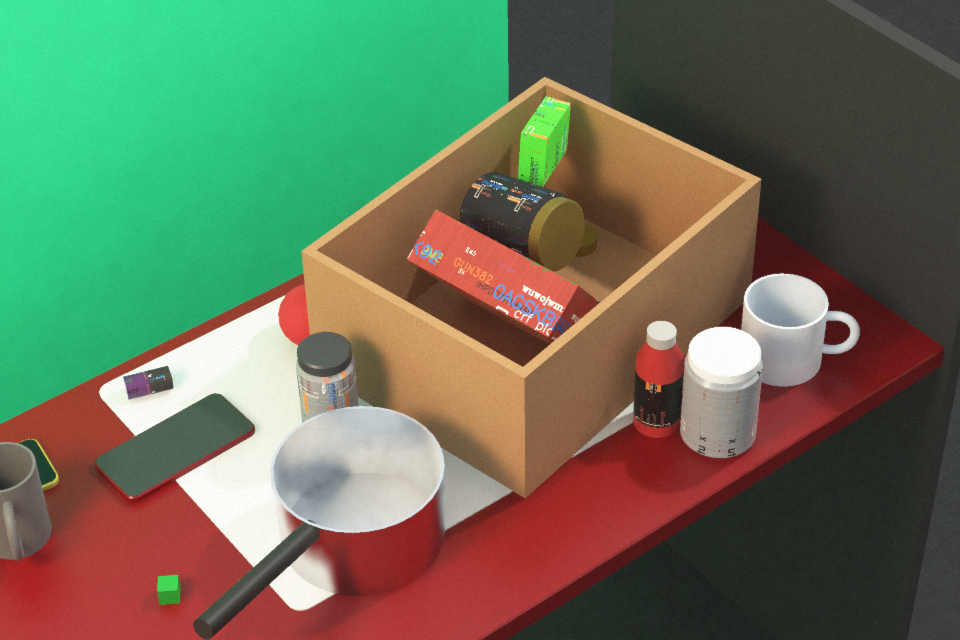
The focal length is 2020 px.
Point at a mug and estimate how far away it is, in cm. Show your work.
Location: (797, 310)
Opposite edges: (778, 274), (817, 371)
Span in the image = sqrt((817 - 778)**2 + (371 - 274)**2) = 105 px
Actual span ~ 11.4 cm
Distance from the camera = focal length * actual span / span in the image = 2020 * 11.4 / 105 = 219.3 cm
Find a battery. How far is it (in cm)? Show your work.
Location: (148, 382)
Opposite edges: (125, 388), (171, 376)
Span in the image = sqrt((171 - 125)**2 + (388 - 376)**2) = 48 px
Actual span ~ 5.0 cm
Distance from the camera = focal length * actual span / span in the image = 2020 * 5.0 / 48 = 210.4 cm
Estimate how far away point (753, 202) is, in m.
2.18
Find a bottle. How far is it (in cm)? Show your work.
Location: (658, 382)
Opposite edges: (635, 378), (682, 380)
Span in the image = sqrt((682 - 635)**2 + (380 - 378)**2) = 47 px
Actual span ~ 4.8 cm
Distance from the camera = focal length * actual span / span in the image = 2020 * 4.8 / 47 = 206.3 cm
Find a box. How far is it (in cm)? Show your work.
Location: (544, 141)
Opposite edges: (539, 185), (548, 97)
Span in the image = sqrt((548 - 539)**2 + (185 - 97)**2) = 88 px
Actual span ~ 10.1 cm
Distance from the camera = focal length * actual span / span in the image = 2020 * 10.1 / 88 = 231.8 cm
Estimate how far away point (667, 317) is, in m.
2.14
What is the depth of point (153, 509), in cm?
206.5
